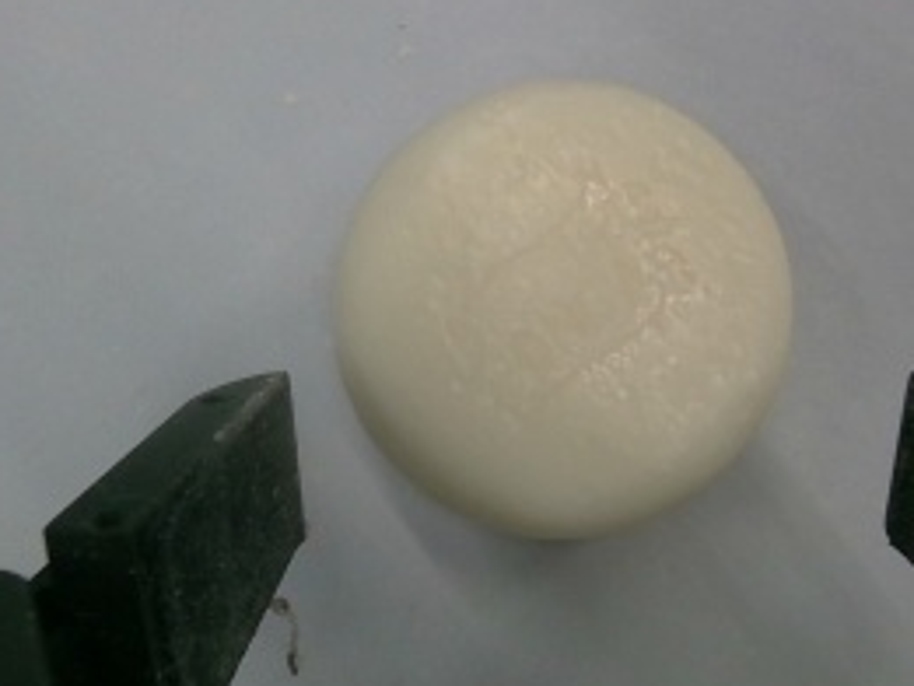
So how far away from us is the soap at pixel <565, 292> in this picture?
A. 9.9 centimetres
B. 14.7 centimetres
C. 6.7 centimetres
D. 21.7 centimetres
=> A.
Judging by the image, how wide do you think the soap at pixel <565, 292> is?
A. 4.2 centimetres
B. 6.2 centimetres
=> B.
